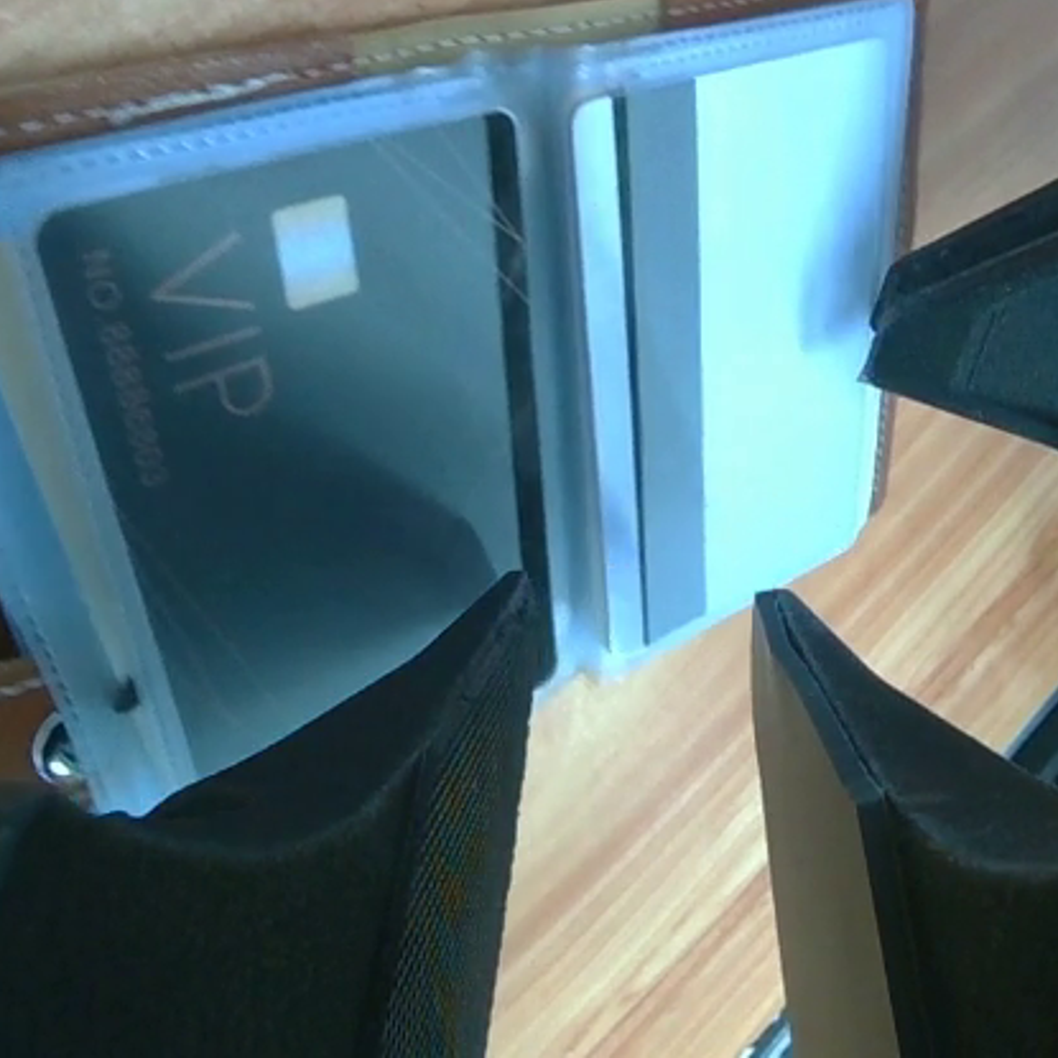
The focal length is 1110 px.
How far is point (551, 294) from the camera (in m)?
0.137
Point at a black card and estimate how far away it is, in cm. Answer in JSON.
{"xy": [289, 294], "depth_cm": 11.4}
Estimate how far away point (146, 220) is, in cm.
10.1
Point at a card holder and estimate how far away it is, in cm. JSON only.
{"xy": [347, 337], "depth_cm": 12.0}
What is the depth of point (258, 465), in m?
0.118
